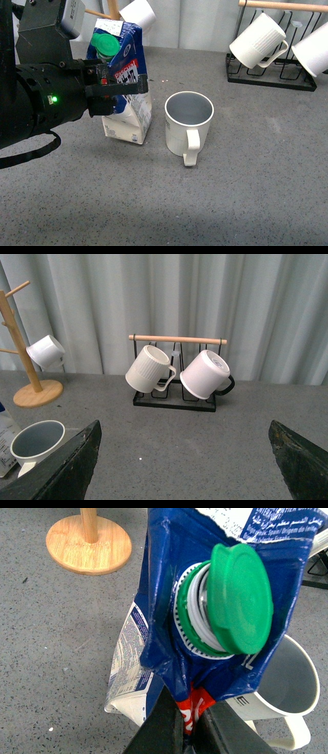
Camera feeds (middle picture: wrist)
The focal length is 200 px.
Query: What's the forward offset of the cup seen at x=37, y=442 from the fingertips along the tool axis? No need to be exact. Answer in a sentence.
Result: Along the gripper's pointing direction, the cup seen at x=37, y=442 lies ahead of the fingertips by 7 inches.
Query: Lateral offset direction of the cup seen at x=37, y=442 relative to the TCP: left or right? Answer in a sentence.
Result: To line up with the cup seen at x=37, y=442, the gripper must shift left.
